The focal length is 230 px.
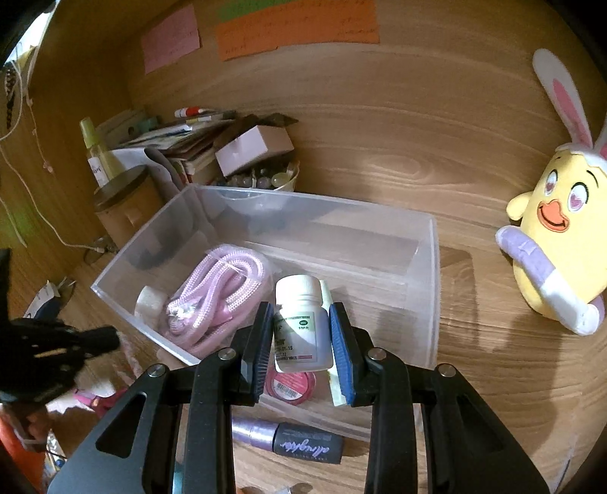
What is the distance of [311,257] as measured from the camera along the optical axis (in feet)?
0.809

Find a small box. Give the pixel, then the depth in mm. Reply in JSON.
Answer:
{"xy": [253, 148], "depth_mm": 238}

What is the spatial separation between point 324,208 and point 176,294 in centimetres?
15.5

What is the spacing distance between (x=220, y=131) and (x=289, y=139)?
3.58 inches

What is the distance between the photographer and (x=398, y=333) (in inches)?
6.89

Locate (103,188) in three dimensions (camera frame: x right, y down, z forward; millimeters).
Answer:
(-258, -83, 219)

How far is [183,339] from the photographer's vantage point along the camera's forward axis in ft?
0.541

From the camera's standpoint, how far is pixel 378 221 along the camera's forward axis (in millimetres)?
185

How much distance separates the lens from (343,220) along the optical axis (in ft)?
0.657

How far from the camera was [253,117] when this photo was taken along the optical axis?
248 millimetres

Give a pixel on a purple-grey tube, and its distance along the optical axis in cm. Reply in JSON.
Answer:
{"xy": [288, 437], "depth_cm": 11.1}

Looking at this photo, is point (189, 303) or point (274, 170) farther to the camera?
point (274, 170)

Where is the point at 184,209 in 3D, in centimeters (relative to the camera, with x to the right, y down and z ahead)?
(-13.0, -4.7, 24.1)

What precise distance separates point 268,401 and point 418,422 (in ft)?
0.231

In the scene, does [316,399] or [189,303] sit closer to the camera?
[316,399]

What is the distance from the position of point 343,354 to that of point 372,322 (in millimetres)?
119

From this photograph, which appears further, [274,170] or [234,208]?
[274,170]

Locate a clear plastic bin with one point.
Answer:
[428, 266]

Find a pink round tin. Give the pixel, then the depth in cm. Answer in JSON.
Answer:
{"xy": [293, 383], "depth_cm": 14.5}

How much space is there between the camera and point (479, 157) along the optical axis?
0.198 meters

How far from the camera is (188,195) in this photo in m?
0.241

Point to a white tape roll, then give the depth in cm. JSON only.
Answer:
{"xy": [149, 303], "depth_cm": 17.2}

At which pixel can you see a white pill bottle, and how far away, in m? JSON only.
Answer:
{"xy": [299, 331], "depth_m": 0.101}
